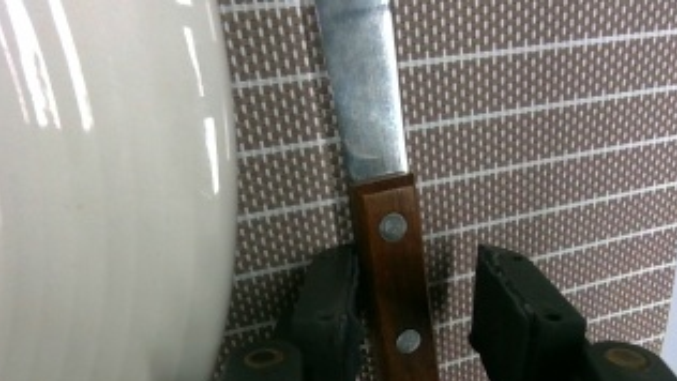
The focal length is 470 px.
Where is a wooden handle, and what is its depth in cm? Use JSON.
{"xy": [390, 257], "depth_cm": 8.4}
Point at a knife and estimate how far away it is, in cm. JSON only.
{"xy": [378, 125], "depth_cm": 9.5}
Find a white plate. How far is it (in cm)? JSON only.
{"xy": [78, 142], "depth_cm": 5.5}
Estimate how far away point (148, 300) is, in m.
0.062
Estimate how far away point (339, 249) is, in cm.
9.9
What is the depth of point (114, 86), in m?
0.053
